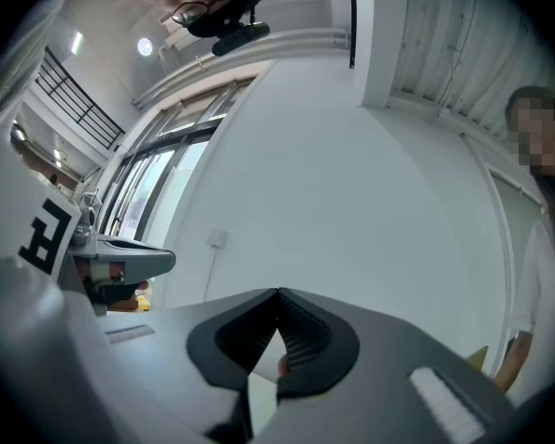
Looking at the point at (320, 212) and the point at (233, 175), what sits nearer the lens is the point at (320, 212).
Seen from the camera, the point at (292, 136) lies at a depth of 0.81 m.
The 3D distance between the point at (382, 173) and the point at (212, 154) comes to 1.09 m.
